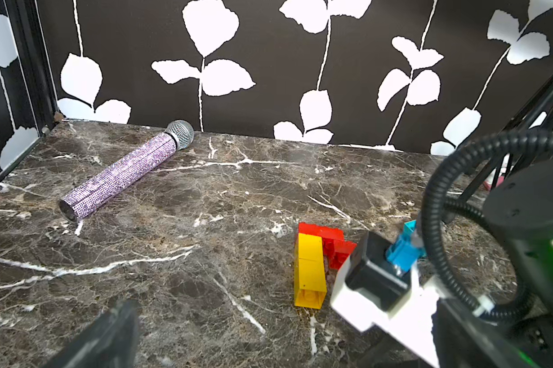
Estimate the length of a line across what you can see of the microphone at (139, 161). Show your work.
Physical span ≈ 22.6 cm
Opposite edges: (63, 214), (191, 126)
Span in the image = √((191 - 63)² + (214 - 126)²) = 155 px
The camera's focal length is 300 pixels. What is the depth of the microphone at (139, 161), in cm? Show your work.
Distance from the camera = focal length · physical span / span in the image = 300 · 22.6 / 155 = 43.7 cm
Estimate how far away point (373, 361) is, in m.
0.251
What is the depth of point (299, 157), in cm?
61.2
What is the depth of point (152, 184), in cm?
47.3
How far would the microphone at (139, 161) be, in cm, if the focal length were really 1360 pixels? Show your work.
Distance from the camera = focal length · physical span / span in the image = 1360 · 22.6 / 155 = 198.3 cm
